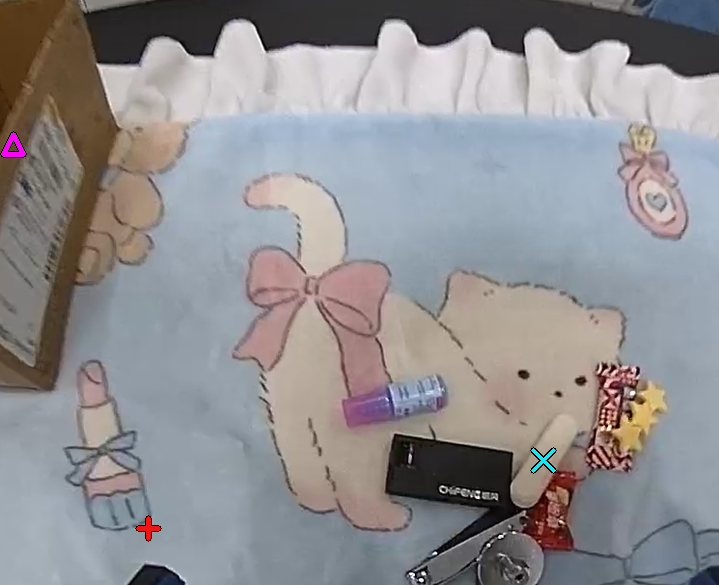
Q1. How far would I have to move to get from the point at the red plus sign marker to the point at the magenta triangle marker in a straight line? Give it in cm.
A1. 20.8 centimeters

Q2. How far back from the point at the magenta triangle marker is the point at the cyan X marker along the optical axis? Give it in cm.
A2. 6.0 centimeters

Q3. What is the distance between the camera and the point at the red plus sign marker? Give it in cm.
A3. 28.7 centimeters

